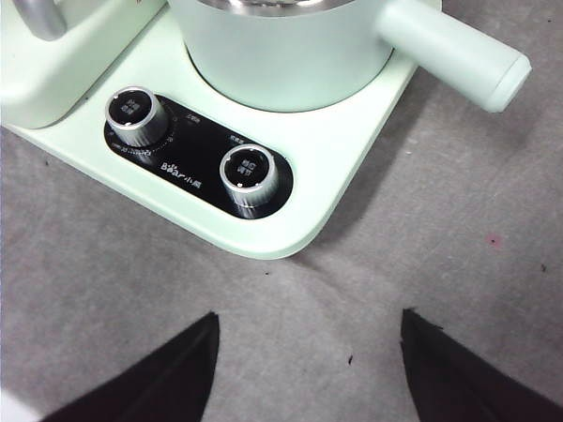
1. The steamer @ (281, 55) left of the gripper?
Yes
2. Determine if the end effector, advanced 30 centimetres along its pointing direction, would still be short of the steamer @ (281, 55).
No
